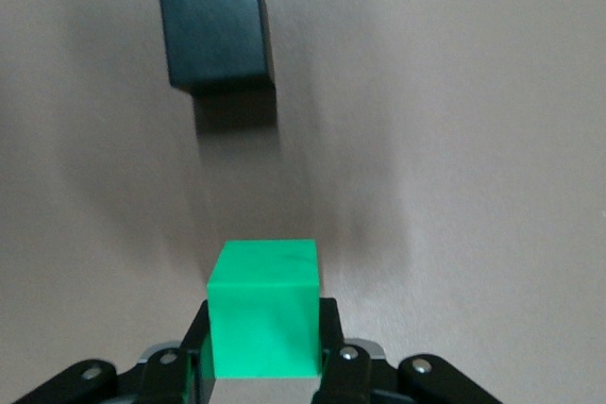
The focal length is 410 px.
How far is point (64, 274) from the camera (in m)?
0.180
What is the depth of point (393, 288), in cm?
17.7
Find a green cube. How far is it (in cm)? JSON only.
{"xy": [264, 283], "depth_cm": 12.7}
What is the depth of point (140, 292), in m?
0.180
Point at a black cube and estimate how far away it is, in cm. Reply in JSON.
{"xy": [216, 33], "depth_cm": 12.9}
